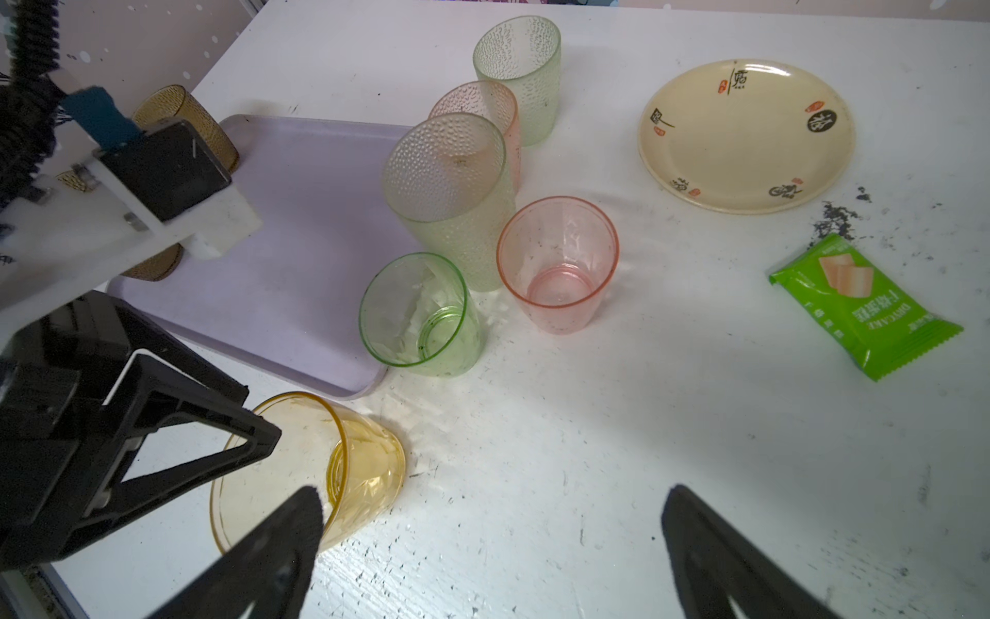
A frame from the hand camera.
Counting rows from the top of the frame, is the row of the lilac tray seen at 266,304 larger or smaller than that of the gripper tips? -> smaller
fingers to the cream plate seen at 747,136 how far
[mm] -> about 346 mm
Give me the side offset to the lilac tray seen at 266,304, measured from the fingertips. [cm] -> left 22.4 cm
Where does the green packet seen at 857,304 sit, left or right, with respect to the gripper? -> right
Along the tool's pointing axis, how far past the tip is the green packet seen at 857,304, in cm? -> about 13.0 cm
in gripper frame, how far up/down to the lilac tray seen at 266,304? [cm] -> down 7.0 cm
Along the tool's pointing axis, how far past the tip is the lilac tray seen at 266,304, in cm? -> about 25.1 cm
